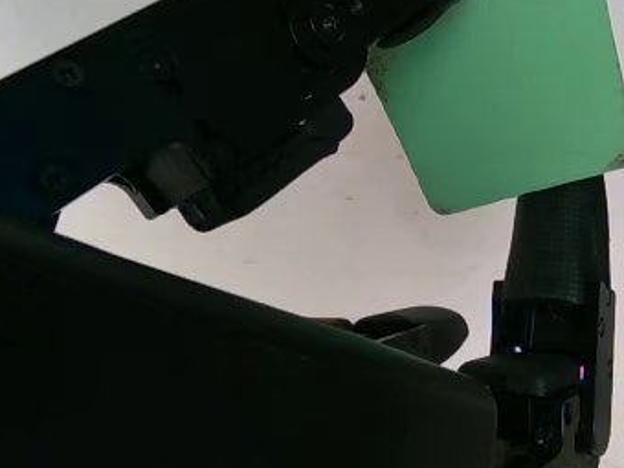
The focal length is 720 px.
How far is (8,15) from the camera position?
28.5cm

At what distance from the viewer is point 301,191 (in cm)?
34.3

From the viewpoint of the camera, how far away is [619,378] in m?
0.45

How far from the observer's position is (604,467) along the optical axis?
52.0cm

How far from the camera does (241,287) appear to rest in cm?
38.5

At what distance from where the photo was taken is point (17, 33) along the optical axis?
28.9 centimetres

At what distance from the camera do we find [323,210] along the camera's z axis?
0.35m

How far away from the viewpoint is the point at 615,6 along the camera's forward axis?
27.7 cm
